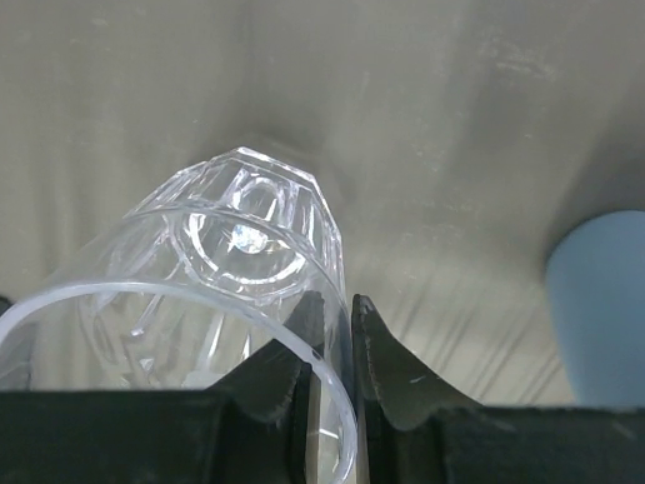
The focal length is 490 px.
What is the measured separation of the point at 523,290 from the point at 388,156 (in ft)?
0.282

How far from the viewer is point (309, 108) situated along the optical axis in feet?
0.534

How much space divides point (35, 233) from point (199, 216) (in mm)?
65

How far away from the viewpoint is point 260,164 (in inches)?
6.77

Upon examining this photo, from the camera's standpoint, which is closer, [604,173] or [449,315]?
[604,173]

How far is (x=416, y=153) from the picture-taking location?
0.560 feet

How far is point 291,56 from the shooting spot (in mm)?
154

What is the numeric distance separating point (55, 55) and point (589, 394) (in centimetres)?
19.5

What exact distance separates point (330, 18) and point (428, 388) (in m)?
0.115

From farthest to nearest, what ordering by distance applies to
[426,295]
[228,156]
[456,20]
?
1. [426,295]
2. [228,156]
3. [456,20]

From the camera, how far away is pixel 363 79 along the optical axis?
157 millimetres

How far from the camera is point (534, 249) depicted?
0.631 ft

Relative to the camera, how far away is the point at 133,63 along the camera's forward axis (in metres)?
0.156

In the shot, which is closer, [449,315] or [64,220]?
[64,220]

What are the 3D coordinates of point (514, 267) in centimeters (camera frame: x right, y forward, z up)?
(7.8, 19.7, -1.0)

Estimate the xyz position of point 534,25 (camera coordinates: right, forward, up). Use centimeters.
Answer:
(6.5, 14.7, 6.6)

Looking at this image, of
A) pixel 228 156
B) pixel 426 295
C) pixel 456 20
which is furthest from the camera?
pixel 426 295

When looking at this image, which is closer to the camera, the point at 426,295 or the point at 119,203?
the point at 119,203

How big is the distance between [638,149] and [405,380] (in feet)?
0.463

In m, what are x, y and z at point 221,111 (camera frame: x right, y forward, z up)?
(-0.034, 0.164, 0.043)

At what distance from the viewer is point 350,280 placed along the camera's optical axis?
0.202 m

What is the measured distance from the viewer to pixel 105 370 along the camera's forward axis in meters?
0.231
